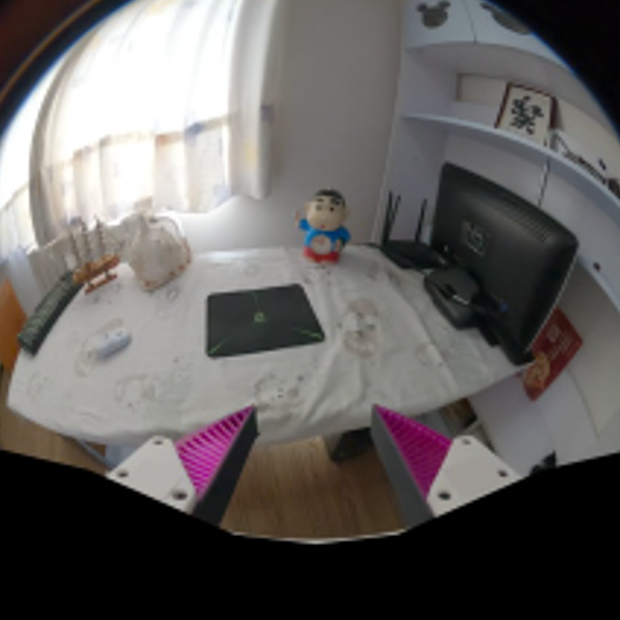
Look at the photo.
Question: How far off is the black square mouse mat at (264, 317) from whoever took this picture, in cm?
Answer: 57.7 cm

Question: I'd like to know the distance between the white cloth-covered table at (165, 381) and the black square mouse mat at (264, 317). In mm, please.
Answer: 264 mm

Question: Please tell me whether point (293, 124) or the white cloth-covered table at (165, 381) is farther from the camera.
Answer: point (293, 124)

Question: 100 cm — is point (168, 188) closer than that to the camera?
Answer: yes

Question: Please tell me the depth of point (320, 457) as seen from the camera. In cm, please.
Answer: 106.3 cm

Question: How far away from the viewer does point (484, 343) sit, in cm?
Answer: 58.3 cm

